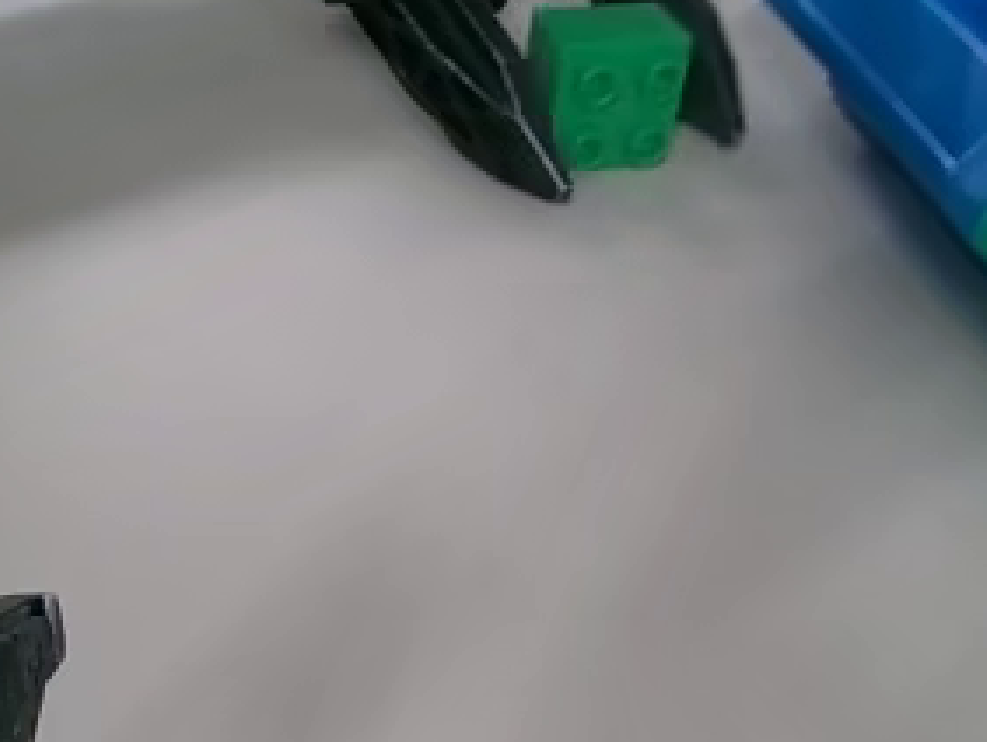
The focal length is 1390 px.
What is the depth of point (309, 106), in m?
0.323
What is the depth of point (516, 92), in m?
0.301
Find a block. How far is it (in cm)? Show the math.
Location: (614, 85)
Edges: (610, 5), (610, 169)
Size in the image = 169 - 5 = 164 px
True size ≈ 3.5 cm
Distance = focal length × true size / size in the image = 1390 × 3.5 / 164 = 29.7 cm
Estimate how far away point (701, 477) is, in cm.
24.5
